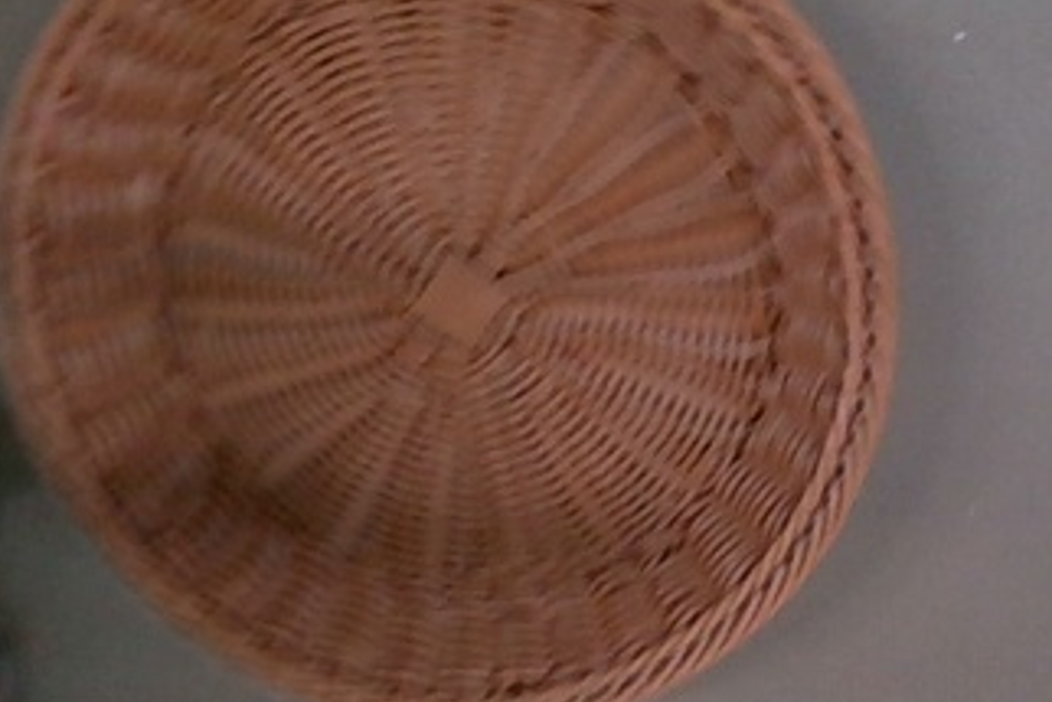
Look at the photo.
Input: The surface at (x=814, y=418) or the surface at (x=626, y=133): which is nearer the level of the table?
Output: The surface at (x=626, y=133).
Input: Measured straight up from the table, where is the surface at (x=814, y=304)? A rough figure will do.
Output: Roughly 0.04 m.
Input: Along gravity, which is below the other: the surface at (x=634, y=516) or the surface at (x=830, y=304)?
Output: The surface at (x=634, y=516).
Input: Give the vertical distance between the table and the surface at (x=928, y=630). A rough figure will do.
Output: Roughly 0.00 m.
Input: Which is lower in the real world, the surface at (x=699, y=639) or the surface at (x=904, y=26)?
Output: The surface at (x=904, y=26).
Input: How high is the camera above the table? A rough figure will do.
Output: Roughly 0.46 m.
